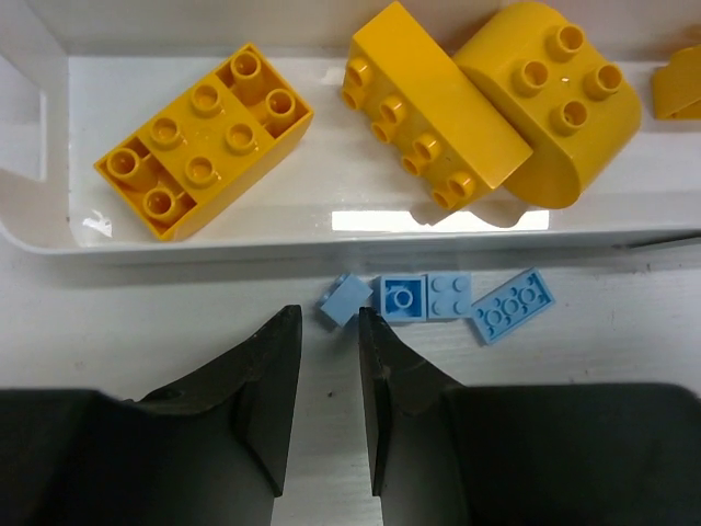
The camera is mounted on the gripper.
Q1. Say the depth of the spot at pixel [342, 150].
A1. 15.6 centimetres

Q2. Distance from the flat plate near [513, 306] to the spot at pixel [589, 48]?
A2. 8.8 centimetres

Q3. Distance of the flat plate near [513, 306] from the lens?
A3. 16.1 centimetres

